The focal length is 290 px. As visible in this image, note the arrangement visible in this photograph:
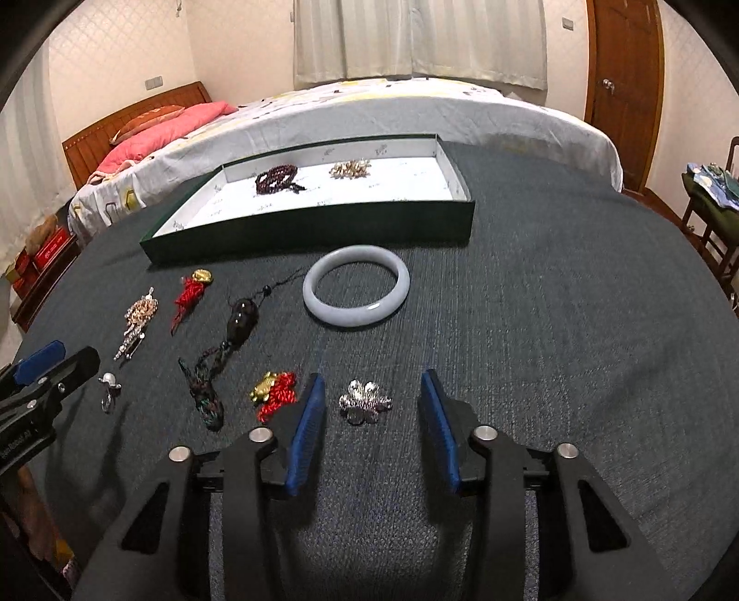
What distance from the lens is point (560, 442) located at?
0.333ft

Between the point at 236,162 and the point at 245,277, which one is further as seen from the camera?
the point at 236,162

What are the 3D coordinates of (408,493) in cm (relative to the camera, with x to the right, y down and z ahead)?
(1.5, 7.7, 9.9)

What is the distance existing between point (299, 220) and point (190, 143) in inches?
26.55

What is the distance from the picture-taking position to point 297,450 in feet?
0.232

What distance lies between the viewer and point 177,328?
0.575 ft

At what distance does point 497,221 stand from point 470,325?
124 millimetres

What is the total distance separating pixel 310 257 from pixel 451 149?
13.47 inches

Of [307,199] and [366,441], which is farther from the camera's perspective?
[307,199]

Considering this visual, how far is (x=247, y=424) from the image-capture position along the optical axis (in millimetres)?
126

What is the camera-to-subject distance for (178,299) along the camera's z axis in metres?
0.178

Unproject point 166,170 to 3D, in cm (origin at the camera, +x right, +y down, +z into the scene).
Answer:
(-59.1, -39.6, 57.1)

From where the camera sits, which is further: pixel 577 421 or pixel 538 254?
pixel 538 254

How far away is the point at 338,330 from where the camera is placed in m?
0.161

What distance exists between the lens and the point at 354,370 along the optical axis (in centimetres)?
14.3

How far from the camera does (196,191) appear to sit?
0.998 ft

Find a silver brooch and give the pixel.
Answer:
(365,401)

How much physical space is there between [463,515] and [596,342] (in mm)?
126
